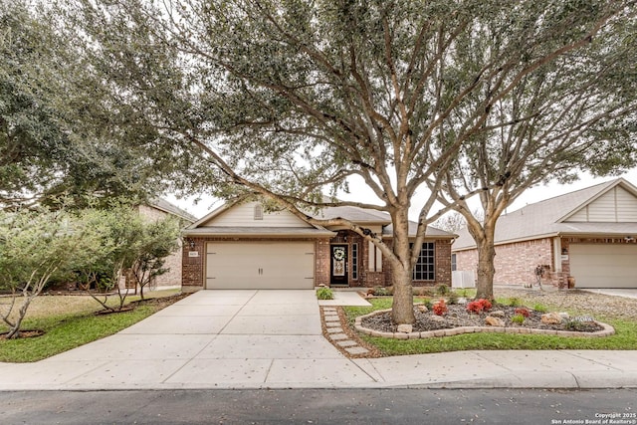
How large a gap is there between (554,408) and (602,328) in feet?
16.1

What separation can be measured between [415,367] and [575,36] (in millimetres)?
6318

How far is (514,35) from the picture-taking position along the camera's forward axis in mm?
6191

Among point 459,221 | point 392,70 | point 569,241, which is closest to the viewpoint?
point 392,70

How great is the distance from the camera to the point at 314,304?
37.1 feet

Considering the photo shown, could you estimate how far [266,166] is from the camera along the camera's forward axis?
9992 millimetres

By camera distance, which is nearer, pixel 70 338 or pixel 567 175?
pixel 70 338

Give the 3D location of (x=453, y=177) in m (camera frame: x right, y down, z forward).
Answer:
(4.87, -1.26, 12.41)

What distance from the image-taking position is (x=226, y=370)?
17.6 ft

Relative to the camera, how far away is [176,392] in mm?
4570

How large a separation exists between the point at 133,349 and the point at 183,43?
5891mm

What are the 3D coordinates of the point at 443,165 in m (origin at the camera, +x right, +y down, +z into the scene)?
(2.98, -1.12, 8.20)

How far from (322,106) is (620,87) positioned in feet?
21.9

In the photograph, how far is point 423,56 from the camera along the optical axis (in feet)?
24.0

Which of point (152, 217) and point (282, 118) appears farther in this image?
point (152, 217)

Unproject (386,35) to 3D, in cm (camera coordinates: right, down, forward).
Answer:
(117, -303, 588)

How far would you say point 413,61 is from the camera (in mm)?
6605

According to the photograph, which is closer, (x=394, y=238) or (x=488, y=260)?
(x=394, y=238)

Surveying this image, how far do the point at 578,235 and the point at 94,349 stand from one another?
18.6 metres

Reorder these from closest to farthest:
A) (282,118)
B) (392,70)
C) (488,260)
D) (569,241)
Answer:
(392,70) < (282,118) < (488,260) < (569,241)

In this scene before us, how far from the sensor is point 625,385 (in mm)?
4660

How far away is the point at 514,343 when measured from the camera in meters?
6.36

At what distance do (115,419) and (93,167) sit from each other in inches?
445
